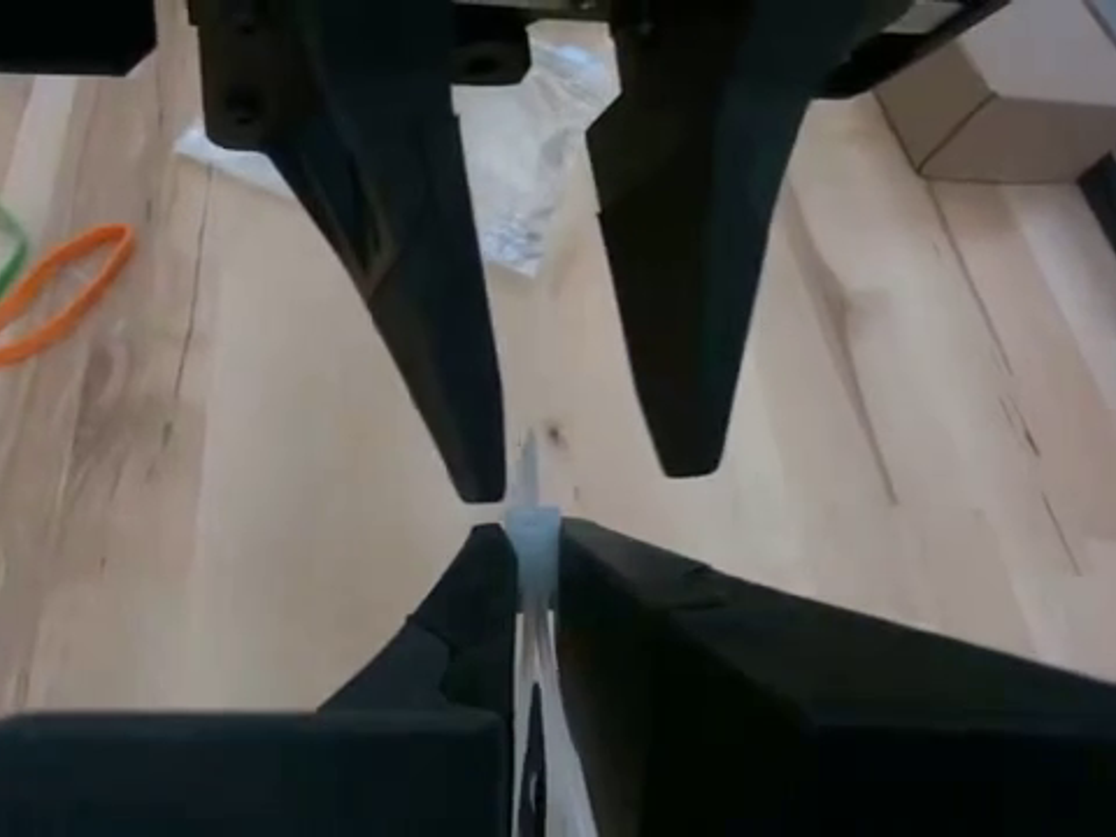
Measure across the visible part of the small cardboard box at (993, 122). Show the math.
Actual size ~ 11.5 cm
Opposite edges: (920, 169), (1114, 45)
Apparent size = sqrt((1114 - 920)**2 + (169 - 45)**2) = 230 px
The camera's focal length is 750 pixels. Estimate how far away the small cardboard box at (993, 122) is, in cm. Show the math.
Distance = focal length * actual size / apparent size = 750 * 11.5 / 230 = 37.5 cm
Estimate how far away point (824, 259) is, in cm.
35.6
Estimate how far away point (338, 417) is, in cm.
27.9
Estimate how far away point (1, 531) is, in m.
0.241
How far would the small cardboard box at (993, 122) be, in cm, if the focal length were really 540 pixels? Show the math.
Distance = focal length * actual size / apparent size = 540 * 11.5 / 230 = 27.0 cm
